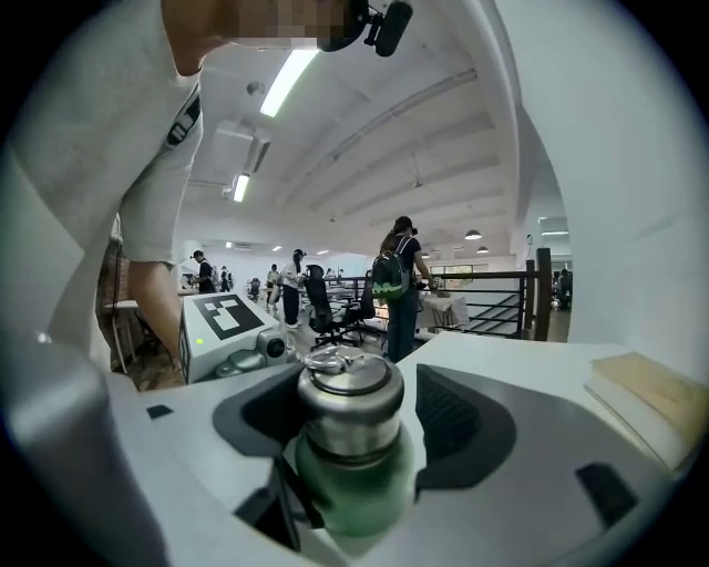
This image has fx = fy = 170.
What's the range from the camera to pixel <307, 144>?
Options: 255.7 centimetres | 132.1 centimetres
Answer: 255.7 centimetres
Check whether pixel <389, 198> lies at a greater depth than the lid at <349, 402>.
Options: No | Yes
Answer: Yes
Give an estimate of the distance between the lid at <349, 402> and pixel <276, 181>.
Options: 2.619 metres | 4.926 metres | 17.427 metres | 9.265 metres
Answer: 4.926 metres
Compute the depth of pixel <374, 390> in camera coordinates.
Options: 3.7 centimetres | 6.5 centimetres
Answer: 6.5 centimetres
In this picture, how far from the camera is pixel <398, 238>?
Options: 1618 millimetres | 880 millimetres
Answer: 1618 millimetres
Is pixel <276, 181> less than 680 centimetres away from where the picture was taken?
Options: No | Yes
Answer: Yes
